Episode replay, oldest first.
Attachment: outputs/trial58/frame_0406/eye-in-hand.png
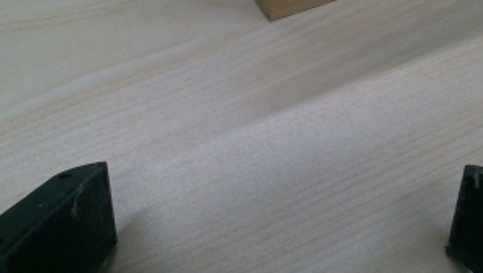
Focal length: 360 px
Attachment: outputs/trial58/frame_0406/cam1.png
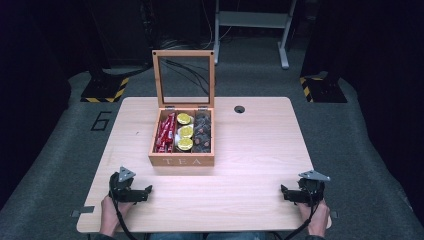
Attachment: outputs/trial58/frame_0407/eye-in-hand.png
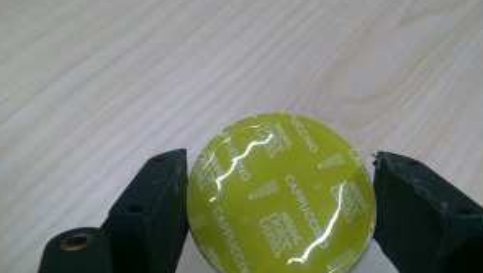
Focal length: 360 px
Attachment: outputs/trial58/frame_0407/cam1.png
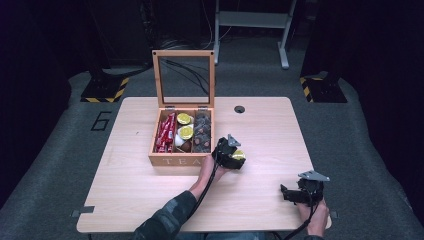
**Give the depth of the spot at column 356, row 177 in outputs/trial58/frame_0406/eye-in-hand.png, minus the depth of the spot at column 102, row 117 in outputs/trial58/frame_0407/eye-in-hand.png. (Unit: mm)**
-65 millimetres

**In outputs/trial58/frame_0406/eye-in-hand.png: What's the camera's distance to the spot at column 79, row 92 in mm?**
121 millimetres

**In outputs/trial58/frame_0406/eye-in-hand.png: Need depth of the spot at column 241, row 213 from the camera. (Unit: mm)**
98 millimetres

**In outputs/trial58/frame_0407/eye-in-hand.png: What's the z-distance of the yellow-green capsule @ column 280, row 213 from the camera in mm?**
82 millimetres

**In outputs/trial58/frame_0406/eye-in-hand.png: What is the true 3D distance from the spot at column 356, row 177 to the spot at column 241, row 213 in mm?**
35 millimetres

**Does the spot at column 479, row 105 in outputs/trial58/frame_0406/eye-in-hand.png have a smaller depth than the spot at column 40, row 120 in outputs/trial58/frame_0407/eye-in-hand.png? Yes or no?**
yes

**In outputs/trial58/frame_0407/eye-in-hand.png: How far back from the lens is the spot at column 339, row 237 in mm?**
80 millimetres

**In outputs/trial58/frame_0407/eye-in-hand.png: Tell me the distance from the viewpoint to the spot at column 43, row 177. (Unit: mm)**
150 millimetres

